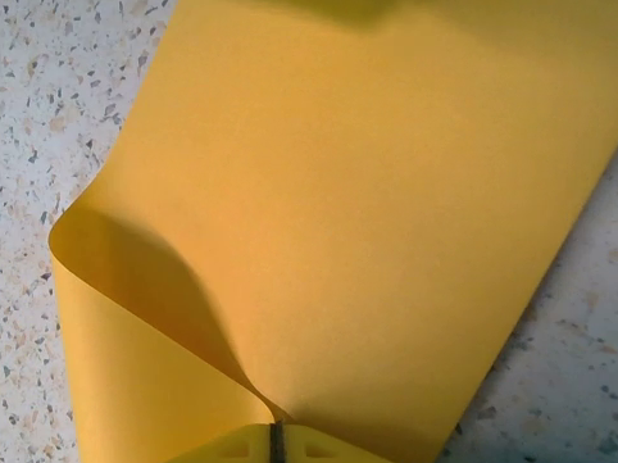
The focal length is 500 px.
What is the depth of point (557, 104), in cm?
7.7
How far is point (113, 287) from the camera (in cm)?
11.2
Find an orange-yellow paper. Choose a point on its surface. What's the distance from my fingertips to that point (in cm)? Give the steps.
Where the fingertips would meet: pixel (279, 453), depth ≈ 9.3 cm
Orange-yellow paper: pixel (357, 159), depth ≈ 9.1 cm
Ahead = object depth - fingertip depth = 9.1 - 9.3 = -0.2 cm
Right of the fingertips ≈ 1.4 cm
Down from the fingertips ≈ -5.4 cm
Distance = √(ahead² + right² + down²) = √((-0.2)² + 1.4² + (-5.4)²) = 5.6 cm
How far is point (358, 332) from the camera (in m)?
0.090
